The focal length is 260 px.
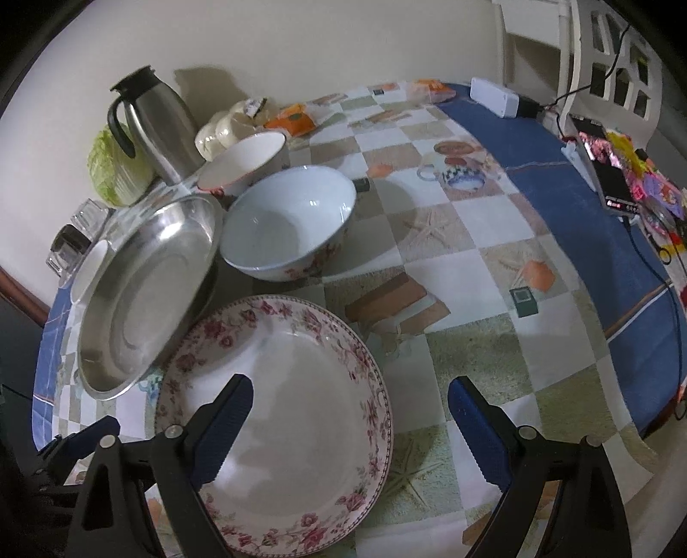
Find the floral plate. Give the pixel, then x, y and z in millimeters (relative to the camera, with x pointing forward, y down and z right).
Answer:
(275, 412), at (163, 75, -49)

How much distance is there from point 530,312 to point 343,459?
165 millimetres

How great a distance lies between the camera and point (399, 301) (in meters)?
0.190

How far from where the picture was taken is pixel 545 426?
0.125 metres

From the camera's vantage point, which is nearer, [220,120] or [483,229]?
[483,229]

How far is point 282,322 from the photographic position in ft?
0.611

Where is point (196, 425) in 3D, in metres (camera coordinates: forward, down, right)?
(0.071, 0.042, -0.051)

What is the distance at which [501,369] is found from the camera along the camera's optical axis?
0.150m

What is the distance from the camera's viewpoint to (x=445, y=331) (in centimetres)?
17.2

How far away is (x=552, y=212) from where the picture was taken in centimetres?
19.8

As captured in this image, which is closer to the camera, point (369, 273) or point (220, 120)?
point (369, 273)

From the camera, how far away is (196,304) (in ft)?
0.535

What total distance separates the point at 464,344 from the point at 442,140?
0.270 m

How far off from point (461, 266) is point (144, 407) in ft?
1.057

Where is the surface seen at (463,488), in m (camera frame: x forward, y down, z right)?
(0.120, 0.114, 0.071)

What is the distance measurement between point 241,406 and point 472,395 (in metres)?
0.093

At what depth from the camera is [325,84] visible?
420mm

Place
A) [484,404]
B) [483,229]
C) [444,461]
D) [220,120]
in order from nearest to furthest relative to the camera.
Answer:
[484,404]
[444,461]
[483,229]
[220,120]
